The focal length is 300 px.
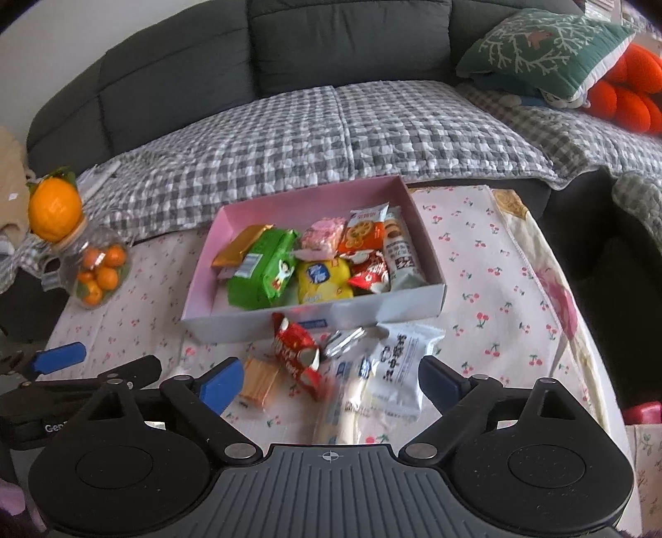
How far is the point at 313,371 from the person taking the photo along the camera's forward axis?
0.739 feet

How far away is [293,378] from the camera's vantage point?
267 millimetres

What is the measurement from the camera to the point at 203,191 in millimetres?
435

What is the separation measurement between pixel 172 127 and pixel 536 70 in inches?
38.23

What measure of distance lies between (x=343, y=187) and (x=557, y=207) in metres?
0.379

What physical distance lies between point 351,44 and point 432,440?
0.873 m

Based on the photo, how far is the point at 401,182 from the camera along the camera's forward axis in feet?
1.197

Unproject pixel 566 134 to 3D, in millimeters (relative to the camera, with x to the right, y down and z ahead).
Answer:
(407, -262, 371)

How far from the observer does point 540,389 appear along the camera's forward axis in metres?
0.075

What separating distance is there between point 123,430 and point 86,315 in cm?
49.1

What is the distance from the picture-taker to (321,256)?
0.314 m

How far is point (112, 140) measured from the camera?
778mm

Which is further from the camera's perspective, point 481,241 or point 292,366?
point 481,241

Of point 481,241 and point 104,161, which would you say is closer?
point 481,241

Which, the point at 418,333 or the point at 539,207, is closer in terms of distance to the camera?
the point at 418,333

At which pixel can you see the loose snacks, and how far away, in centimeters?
[352,364], 23.8 centimeters

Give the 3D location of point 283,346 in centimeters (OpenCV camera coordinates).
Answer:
(-4.0, 5.0, 25.0)

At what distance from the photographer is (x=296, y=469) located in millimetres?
53

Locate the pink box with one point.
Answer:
(413,308)
